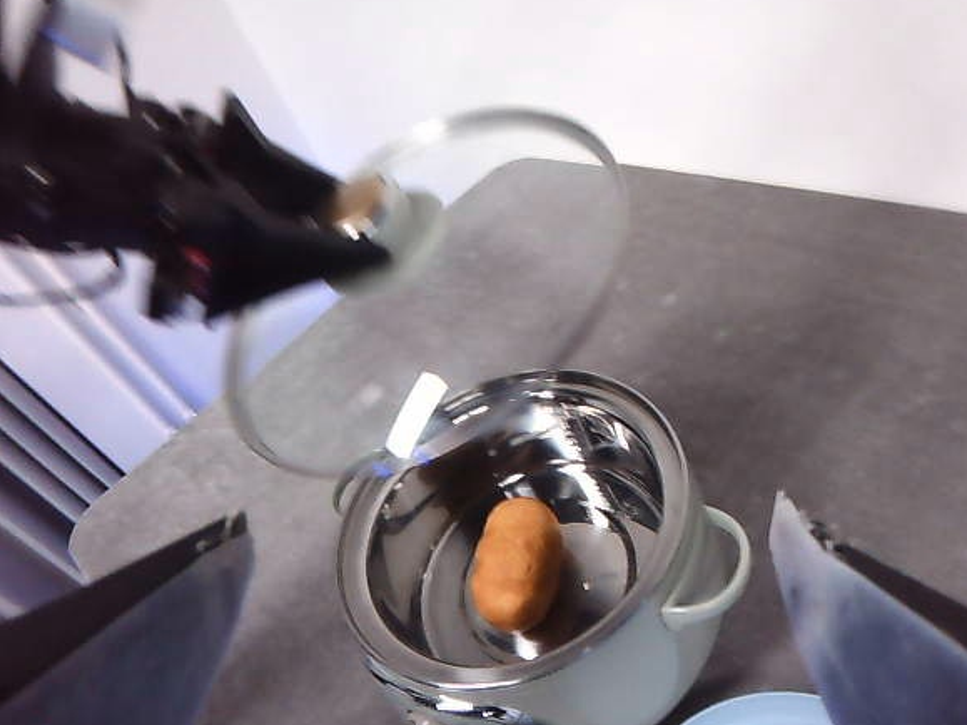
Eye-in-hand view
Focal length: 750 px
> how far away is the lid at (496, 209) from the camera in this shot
It's roughly 1013 millimeters from the lens.
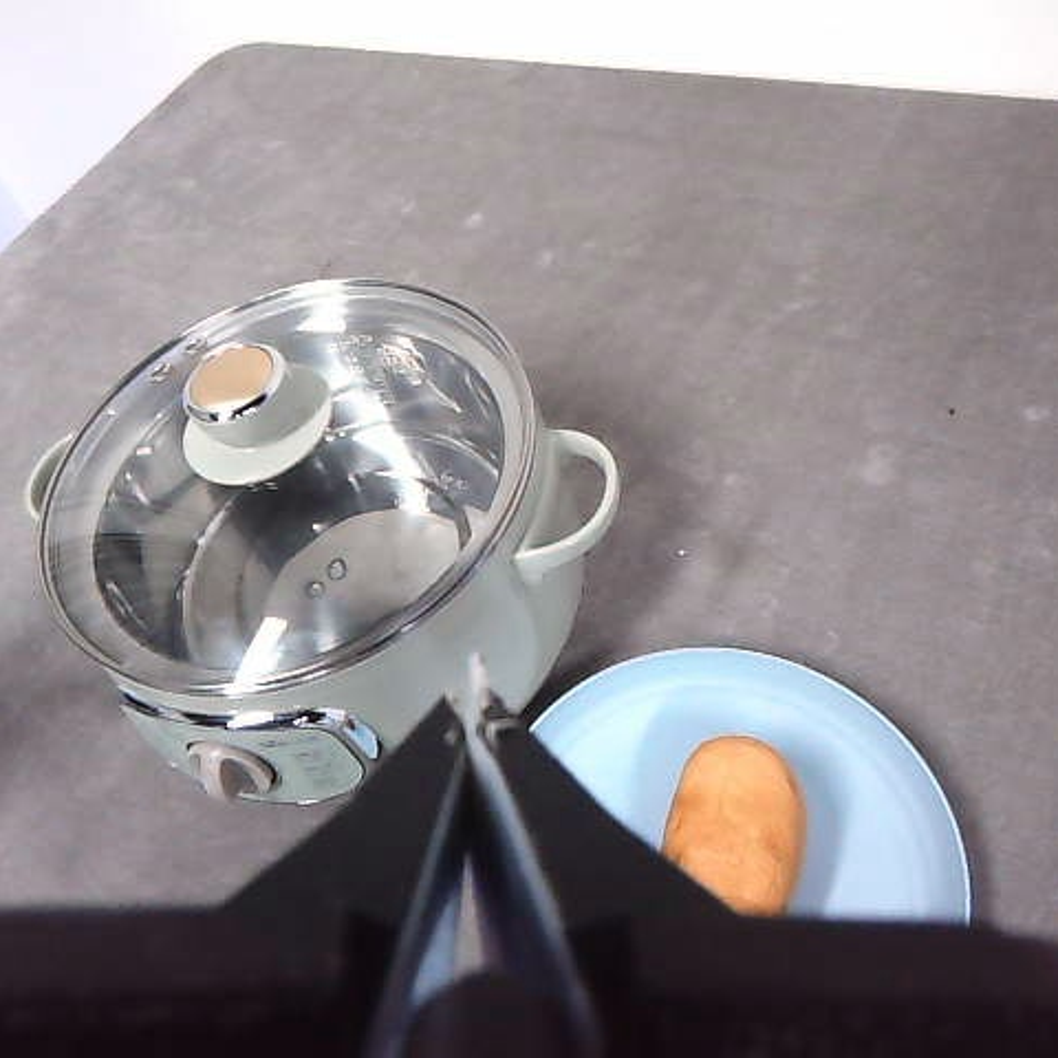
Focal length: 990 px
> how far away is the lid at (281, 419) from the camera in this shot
It's roughly 425 millimeters from the lens.
